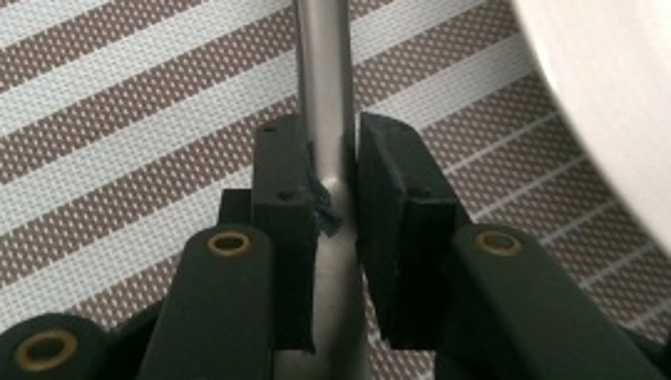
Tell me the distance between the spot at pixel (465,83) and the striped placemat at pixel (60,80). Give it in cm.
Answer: ~10.4 cm.
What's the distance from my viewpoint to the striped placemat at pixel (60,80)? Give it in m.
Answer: ~0.129 m.
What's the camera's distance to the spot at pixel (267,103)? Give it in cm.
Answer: ~13.5 cm.
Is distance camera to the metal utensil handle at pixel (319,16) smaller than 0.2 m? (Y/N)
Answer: Y.
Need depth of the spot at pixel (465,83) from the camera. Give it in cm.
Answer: ~14.3 cm.
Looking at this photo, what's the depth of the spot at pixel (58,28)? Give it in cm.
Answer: ~13.2 cm.
